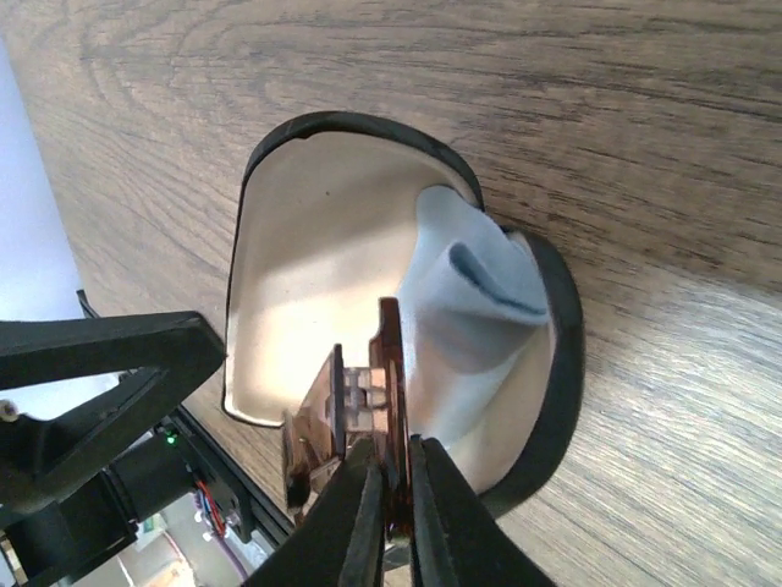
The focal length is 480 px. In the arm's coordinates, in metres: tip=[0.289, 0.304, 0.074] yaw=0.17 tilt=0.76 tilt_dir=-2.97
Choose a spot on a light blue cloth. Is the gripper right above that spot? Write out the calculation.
Light blue cloth: at (473, 302)
Where the gripper would land: (547, 347)
Offset right in the picture: about 0.000 m
Offset up in the picture: about 0.027 m
Picture right, in the arm's axes = (cos(yaw), sin(yaw)) = (cos(0.17), sin(0.17)) = (0.986, 0.169)
Picture up, in the arm's axes = (-sin(yaw), cos(yaw)) = (-0.169, 0.986)
Move = offset right * picture right + offset up * picture up = 0.000 * (0.986, 0.169) + 0.027 * (-0.169, 0.986) = (-0.005, 0.027) m
Goal = tip + move = (0.289, 0.304) + (-0.005, 0.027) = (0.284, 0.331) m
Length of the move = sqrt((-0.005)^2 + 0.027^2) = 0.027 m
Lined up (within 0.02 m)? 0.027 >= 0.02, so no
